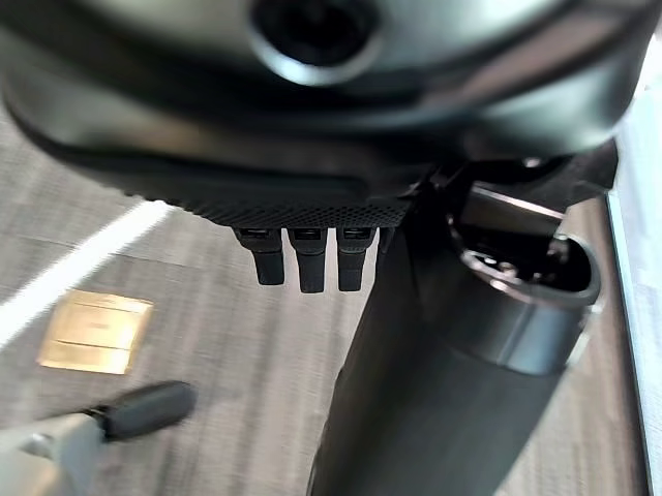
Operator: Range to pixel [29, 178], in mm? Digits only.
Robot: 538
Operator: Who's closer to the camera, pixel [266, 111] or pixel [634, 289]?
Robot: pixel [266, 111]
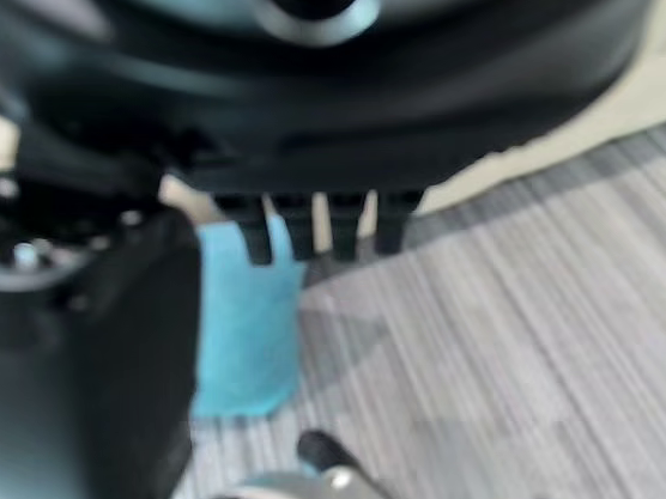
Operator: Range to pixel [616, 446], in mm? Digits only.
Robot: 481
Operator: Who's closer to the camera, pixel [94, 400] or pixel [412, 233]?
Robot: pixel [94, 400]
